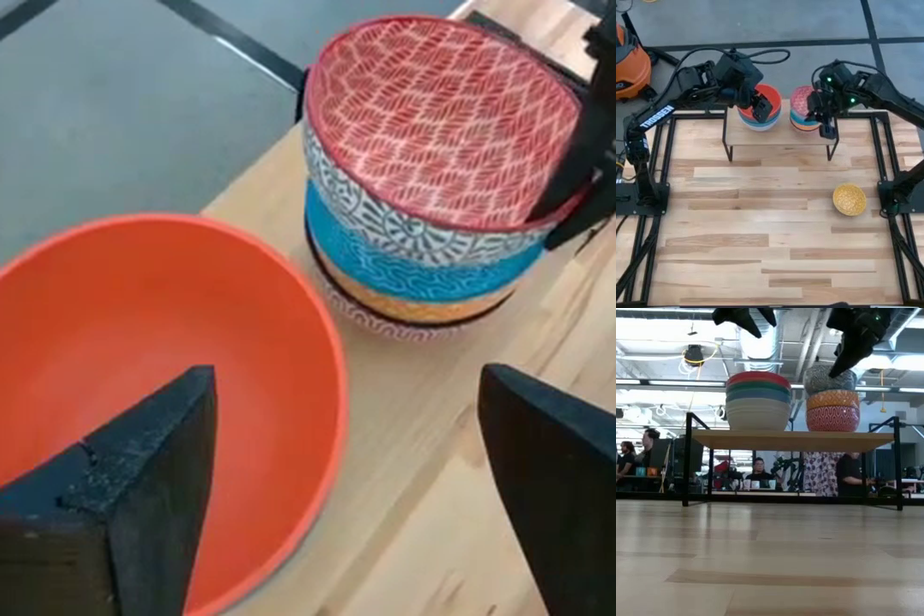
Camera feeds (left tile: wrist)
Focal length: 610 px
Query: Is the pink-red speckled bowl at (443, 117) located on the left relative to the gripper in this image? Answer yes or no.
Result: No
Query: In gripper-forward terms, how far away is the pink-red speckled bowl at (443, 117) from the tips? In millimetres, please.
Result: That'd be 221 millimetres.
